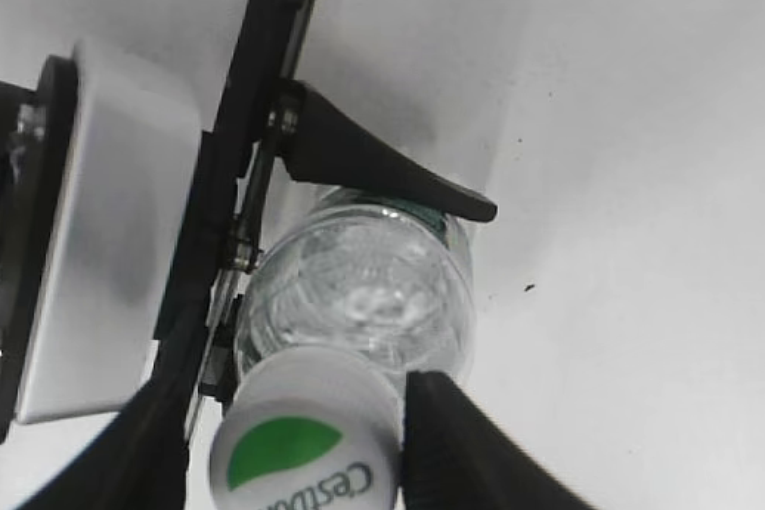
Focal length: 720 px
Scrolling through this picture from its lower end, which of the cap at (302, 478) or the bottle at (372, 281) do you come across first? the cap
If the photo is revealed on screen with an upward wipe, which of the cap at (302, 478) or the bottle at (372, 281) shows up first? the cap
